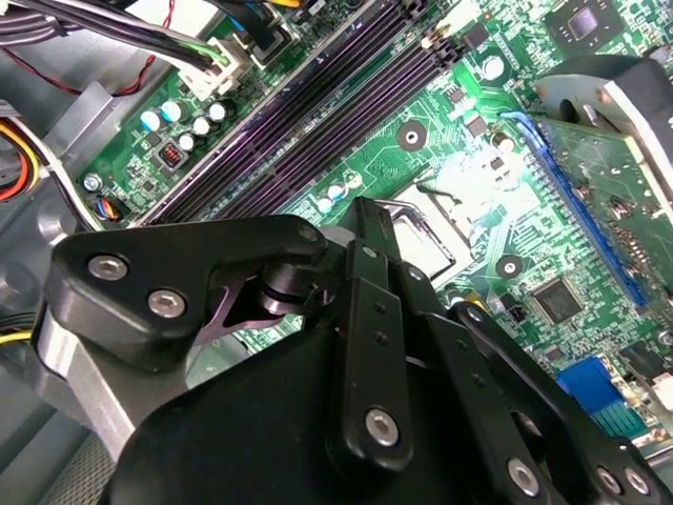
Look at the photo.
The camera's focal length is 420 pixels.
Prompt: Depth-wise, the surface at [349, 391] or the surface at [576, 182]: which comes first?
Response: The surface at [349, 391].

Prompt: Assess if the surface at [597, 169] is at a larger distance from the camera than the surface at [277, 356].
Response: Yes.

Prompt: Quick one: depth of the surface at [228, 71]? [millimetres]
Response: Around 142 millimeters.

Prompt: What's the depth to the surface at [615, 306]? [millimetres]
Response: Around 195 millimeters.

